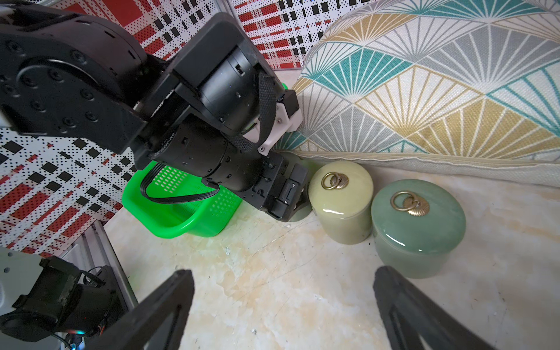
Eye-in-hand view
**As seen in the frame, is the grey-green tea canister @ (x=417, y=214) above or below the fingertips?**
Above.

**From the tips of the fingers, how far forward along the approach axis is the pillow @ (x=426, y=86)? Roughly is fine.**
7 in.

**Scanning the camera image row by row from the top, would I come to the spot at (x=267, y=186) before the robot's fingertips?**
Yes.

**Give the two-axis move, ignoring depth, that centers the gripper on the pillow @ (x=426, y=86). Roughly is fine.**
Right by 6 in; up by 3 in.

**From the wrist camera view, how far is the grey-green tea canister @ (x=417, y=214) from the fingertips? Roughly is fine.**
6 in.

